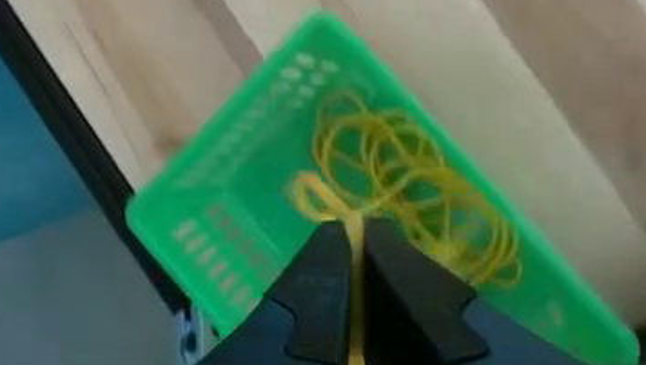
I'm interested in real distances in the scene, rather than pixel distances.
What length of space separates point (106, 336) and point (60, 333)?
13.2 centimetres

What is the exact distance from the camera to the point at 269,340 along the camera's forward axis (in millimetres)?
63

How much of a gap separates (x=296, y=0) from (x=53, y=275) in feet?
4.390

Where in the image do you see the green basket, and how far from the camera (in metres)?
[254,211], 0.272 metres

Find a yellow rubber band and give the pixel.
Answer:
(356, 282)

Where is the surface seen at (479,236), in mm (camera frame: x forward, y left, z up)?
(245, -64, -22)

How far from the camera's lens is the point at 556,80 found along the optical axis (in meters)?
0.230

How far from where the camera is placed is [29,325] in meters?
1.446

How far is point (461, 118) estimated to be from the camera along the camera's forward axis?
0.795 ft

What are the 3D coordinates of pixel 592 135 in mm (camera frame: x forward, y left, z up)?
(231, -104, 19)

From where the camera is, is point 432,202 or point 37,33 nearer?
point 432,202

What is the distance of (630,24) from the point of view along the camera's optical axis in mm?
219

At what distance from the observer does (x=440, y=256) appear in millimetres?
252

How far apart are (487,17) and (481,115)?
0.128ft

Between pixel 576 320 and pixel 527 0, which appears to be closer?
pixel 576 320

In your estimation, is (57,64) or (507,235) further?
(57,64)

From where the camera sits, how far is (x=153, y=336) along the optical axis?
1.346 meters

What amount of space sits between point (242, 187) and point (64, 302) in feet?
4.269

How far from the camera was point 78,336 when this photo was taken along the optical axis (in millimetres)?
1410
